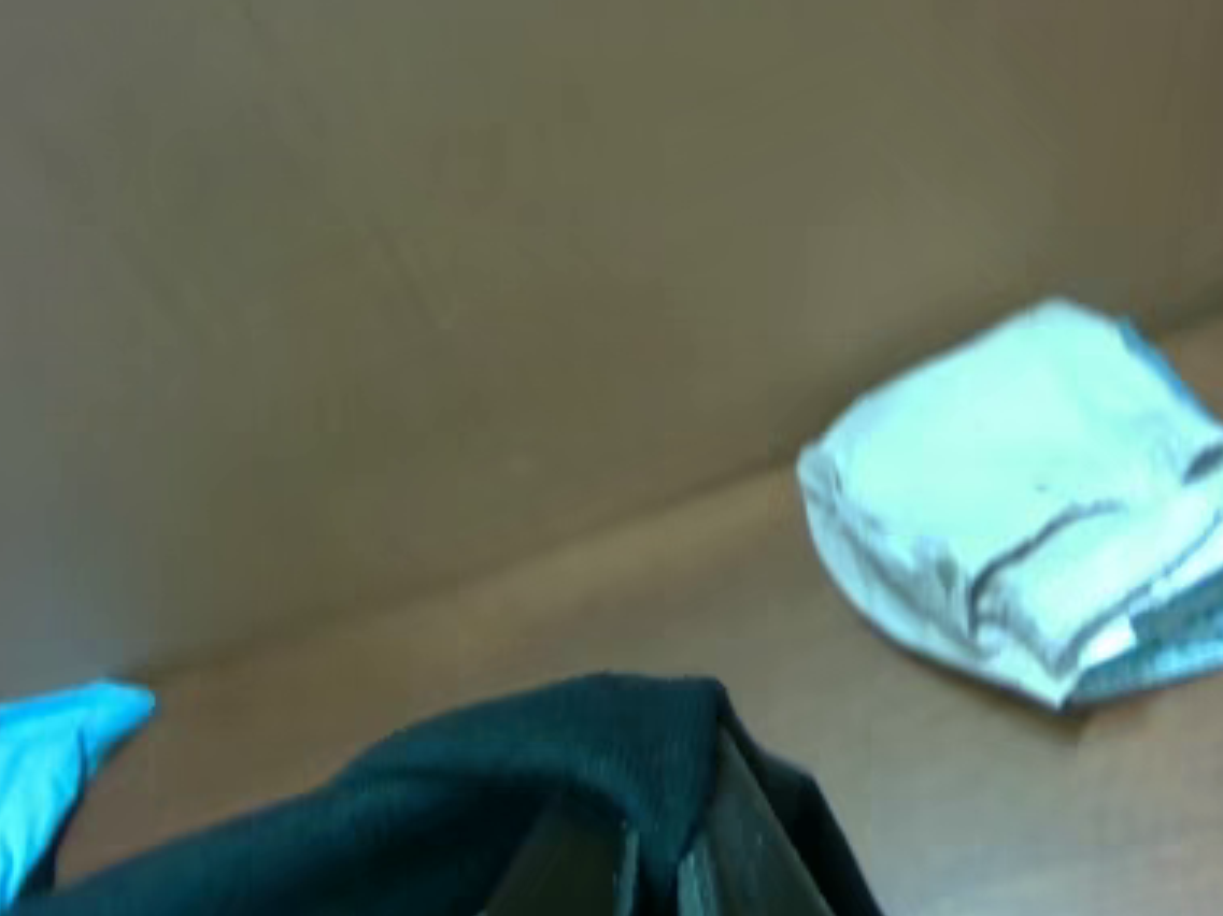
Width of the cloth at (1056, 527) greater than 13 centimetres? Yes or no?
yes
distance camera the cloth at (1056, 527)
about 65.2 centimetres
